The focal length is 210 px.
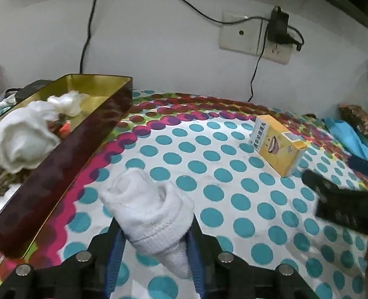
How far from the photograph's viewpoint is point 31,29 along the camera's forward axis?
329 millimetres

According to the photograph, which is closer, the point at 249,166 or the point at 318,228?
the point at 318,228

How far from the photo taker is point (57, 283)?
0.048 meters

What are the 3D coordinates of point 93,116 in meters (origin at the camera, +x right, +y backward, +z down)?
(-0.110, -0.231, -0.041)

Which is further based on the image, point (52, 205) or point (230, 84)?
point (230, 84)

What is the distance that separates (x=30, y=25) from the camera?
1.060 feet

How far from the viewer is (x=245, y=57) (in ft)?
1.338

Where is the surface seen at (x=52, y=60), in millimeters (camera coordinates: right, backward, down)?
(-310, -389, -228)

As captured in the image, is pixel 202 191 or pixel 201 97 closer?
pixel 202 191

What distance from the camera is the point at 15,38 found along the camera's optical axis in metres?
0.331

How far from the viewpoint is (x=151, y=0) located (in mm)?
332

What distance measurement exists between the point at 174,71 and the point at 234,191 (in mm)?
306

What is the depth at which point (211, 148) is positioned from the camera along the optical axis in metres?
0.297

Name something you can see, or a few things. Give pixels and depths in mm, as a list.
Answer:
- long tin tray (78,146): 208 mm
- rolled white sock (148,211): 92 mm

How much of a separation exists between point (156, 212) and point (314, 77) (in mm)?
530

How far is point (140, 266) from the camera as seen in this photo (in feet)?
0.485

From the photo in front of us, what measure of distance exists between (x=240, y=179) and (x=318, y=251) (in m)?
0.137

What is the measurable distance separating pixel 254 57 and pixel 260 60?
0.054 feet
